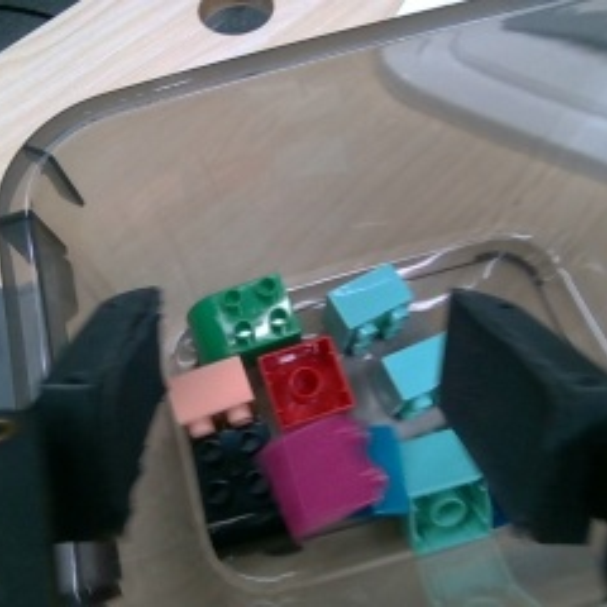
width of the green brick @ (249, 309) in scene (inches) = 1.3
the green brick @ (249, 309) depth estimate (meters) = 0.243
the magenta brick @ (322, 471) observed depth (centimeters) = 20.1
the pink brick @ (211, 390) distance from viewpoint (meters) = 0.220
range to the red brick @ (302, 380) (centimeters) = 22.7
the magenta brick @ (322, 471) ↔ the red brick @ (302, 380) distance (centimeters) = 4.0
